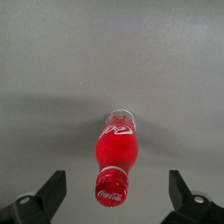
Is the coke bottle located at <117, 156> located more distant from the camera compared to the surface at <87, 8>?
No.
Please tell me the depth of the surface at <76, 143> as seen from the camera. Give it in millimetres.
Its depth is about 340 mm.
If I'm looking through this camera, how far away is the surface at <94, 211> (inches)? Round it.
I'd say 15 in.
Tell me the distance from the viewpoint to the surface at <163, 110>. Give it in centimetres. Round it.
Around 31 cm.
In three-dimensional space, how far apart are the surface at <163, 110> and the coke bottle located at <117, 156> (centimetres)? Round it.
Somewhere around 17 cm.
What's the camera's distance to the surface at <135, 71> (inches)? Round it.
12 in or so.
